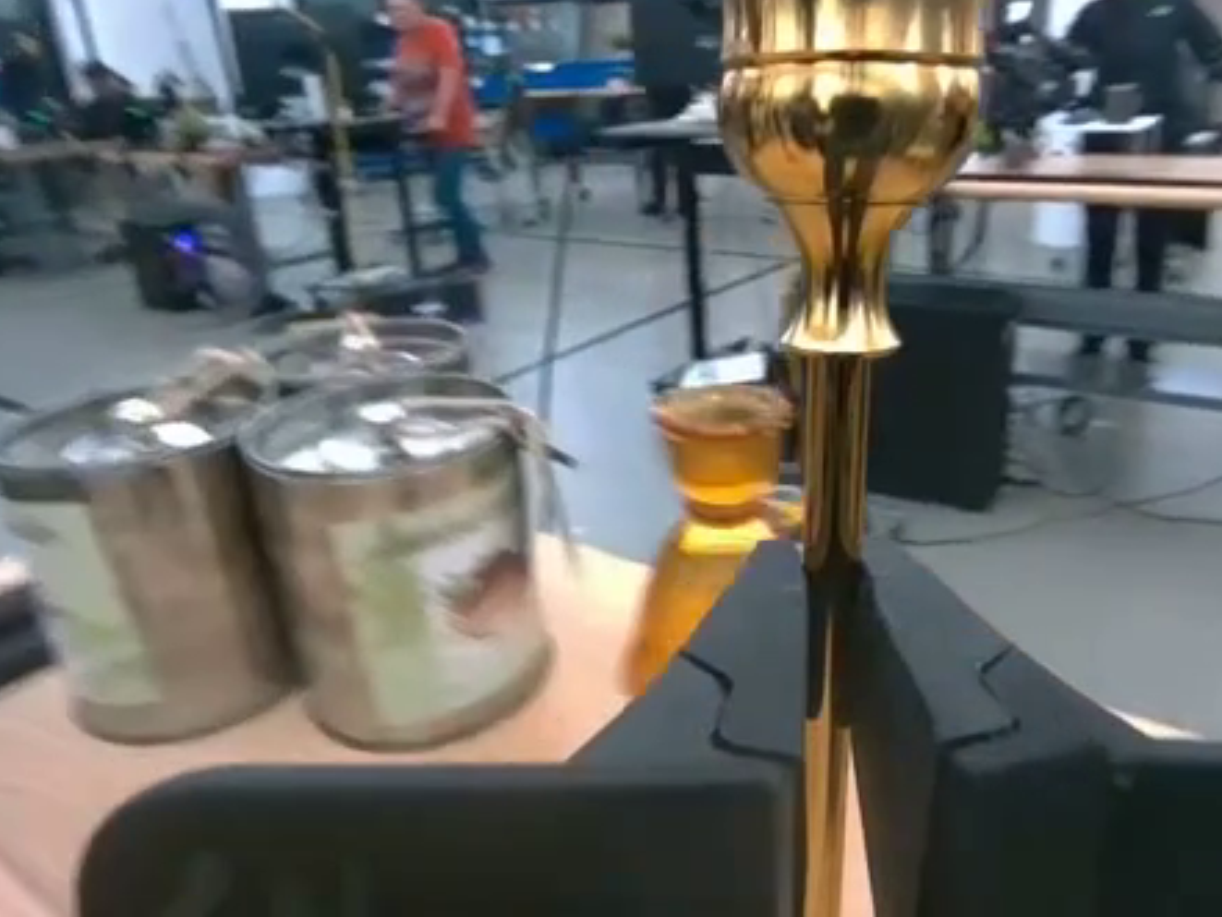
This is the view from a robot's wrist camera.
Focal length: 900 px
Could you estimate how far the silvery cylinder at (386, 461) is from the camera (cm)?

23.6

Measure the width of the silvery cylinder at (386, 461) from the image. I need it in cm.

6.9

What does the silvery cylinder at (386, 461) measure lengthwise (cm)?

11.1

